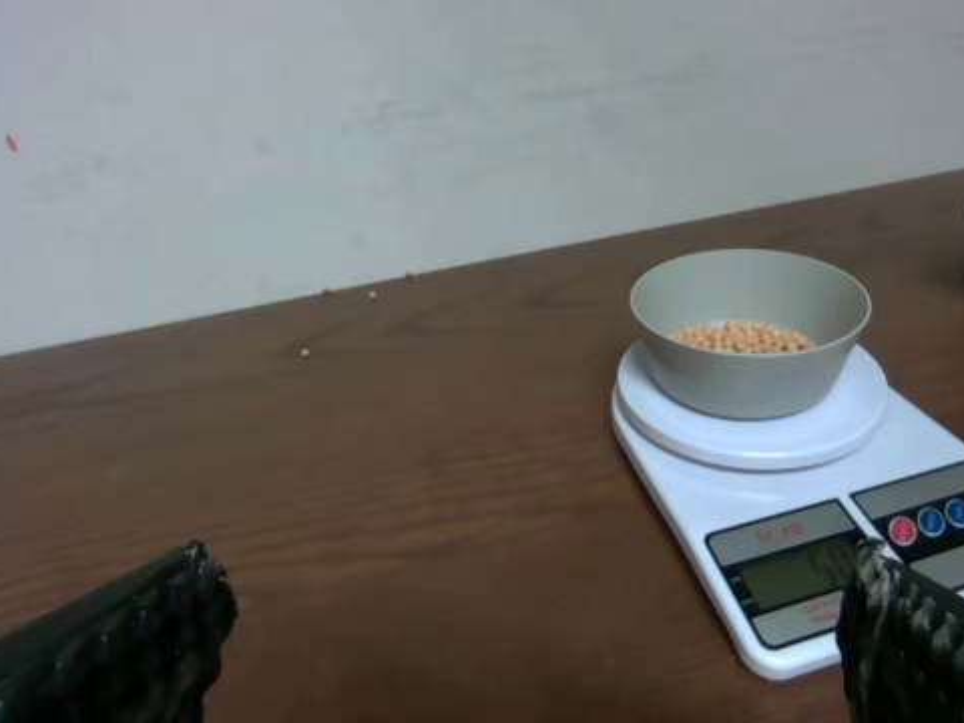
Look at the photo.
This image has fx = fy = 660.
- side-to-side offset of the scale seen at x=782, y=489 from fingertips
(in mm) Just the number. Count right as positive.
= 113
- side-to-side offset of the bowl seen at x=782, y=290 from fingertips
(in mm) Just the number. Use signs: + is right.
= 140
- What's the camera depth reading for the scale? (in mm) Just the number.
= 302
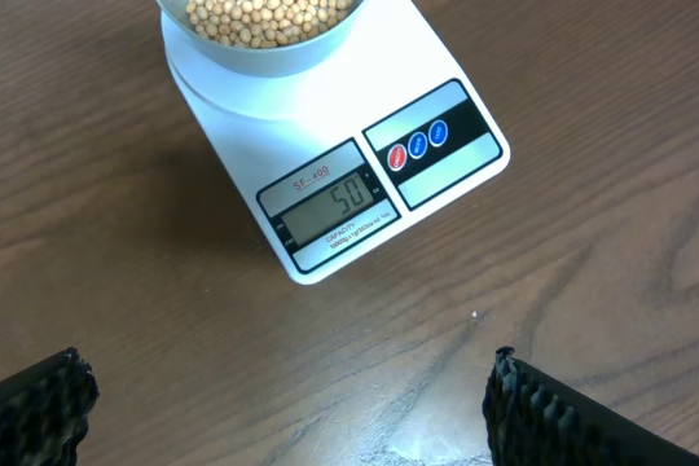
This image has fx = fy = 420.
- side-to-side offset of the white scale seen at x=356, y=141 from fingertips
(in mm) Just the number. Count right as positive.
= 38
- side-to-side offset of the bowl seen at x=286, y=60 from fingertips
(in mm) Just the number. Count right as positive.
= -2
- What's the camera depth reading for the bowl? (in mm) Just the number.
= 206
